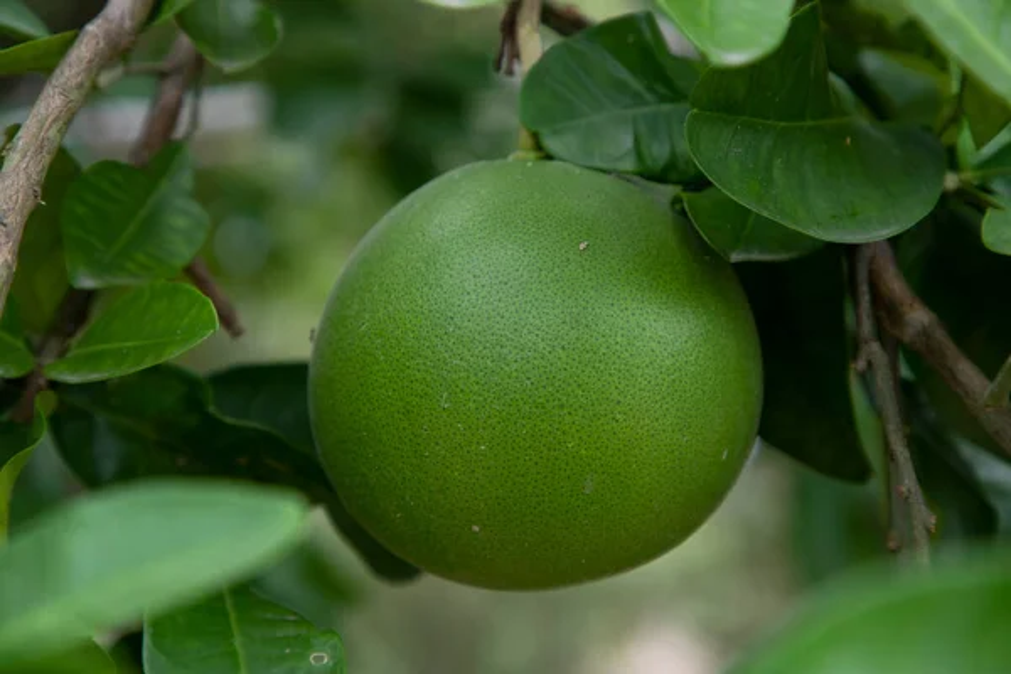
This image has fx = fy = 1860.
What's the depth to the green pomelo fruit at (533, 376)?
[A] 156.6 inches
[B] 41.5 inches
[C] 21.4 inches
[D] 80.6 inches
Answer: [C] 21.4 inches
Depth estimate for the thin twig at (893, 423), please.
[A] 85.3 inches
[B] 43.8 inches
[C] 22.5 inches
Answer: [C] 22.5 inches
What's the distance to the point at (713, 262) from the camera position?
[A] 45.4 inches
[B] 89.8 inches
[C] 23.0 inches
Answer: [C] 23.0 inches
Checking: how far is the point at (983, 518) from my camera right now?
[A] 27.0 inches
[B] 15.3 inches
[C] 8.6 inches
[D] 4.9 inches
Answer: [A] 27.0 inches
